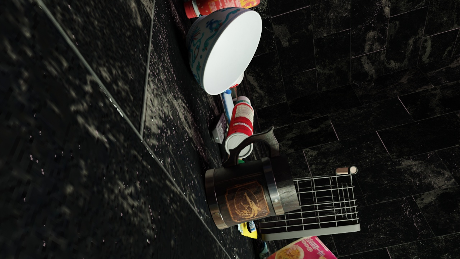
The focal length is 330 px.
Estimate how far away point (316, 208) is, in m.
0.685
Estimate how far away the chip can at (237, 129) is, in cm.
68.2
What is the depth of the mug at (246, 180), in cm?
43.5
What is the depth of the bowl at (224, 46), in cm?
52.7
